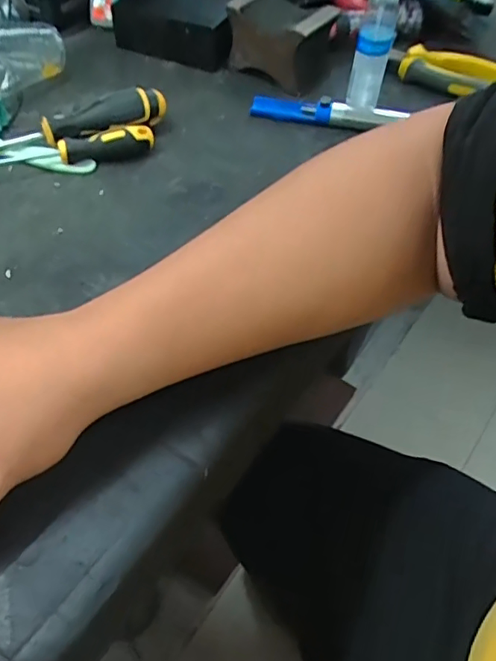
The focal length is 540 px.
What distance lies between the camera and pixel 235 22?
0.528 m

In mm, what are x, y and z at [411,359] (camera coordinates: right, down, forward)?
(335, 62, 1131)

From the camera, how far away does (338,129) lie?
50.0cm

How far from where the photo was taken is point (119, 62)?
56.4cm

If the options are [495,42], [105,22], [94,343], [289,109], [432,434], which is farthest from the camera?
[432,434]

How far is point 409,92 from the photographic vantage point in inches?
21.72

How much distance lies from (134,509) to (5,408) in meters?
0.084

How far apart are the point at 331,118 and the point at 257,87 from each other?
0.082 meters

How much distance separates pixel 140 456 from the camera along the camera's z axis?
28.9cm

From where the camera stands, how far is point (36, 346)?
0.851 feet

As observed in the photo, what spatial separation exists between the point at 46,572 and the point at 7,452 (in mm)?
63

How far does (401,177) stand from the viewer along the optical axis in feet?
1.023

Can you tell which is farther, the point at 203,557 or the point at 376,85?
the point at 203,557

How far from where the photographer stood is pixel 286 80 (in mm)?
539

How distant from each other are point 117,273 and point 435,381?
92.8 cm

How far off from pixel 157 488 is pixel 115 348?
0.079 m

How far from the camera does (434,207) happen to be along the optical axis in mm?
307

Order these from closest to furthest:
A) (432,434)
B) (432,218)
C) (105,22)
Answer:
(432,218) → (105,22) → (432,434)

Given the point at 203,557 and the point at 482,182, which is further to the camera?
the point at 203,557

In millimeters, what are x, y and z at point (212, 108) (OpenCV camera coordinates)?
(-34, -205, 504)

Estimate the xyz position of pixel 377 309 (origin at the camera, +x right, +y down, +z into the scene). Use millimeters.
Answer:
(77, -12, 328)

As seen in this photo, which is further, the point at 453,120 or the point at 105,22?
the point at 105,22

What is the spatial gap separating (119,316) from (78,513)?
10.4cm
